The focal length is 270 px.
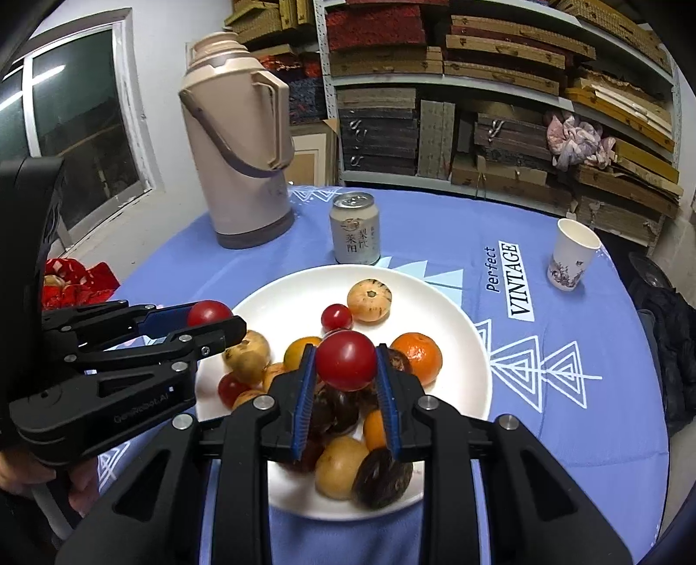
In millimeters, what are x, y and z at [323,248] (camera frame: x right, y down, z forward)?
(-38, -53, 409)

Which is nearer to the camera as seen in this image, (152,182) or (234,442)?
(234,442)

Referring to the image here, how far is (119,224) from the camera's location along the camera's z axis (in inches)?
36.14

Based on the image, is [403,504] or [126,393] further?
[403,504]

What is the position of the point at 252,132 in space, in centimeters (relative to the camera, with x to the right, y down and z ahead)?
(-14.2, -22.7, 34.1)

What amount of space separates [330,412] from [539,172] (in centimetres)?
129.9

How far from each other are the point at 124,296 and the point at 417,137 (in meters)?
1.264

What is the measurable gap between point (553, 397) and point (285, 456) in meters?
0.258

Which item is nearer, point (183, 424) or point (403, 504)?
point (183, 424)

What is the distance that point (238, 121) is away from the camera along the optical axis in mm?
319

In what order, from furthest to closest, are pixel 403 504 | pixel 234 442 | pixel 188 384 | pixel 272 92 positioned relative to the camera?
pixel 272 92, pixel 403 504, pixel 188 384, pixel 234 442

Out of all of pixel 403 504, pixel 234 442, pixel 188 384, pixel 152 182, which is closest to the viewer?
pixel 234 442

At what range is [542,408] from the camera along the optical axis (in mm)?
181

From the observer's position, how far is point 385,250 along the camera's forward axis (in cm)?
39.2

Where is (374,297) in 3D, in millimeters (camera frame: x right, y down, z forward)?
(26, 15, 265)

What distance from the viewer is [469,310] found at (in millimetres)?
287

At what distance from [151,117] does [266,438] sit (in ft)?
4.979

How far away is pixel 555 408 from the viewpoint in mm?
176

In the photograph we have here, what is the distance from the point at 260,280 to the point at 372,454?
0.948 feet

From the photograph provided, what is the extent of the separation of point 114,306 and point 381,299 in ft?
0.762

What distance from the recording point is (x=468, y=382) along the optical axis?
0.199m

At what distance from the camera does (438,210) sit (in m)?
0.475

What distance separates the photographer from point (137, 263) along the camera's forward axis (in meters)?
1.042
